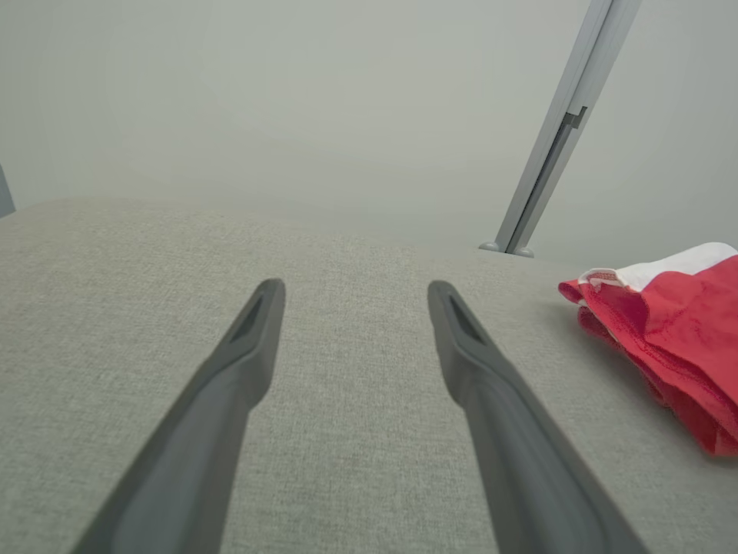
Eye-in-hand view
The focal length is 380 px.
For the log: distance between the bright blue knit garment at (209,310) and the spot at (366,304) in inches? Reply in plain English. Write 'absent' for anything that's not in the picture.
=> absent
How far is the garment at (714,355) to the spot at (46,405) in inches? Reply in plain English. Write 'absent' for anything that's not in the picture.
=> My estimate is 14.9 in.
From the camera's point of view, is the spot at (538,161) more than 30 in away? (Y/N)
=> N
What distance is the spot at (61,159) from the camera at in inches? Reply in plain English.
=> Depth: 27.0 in.
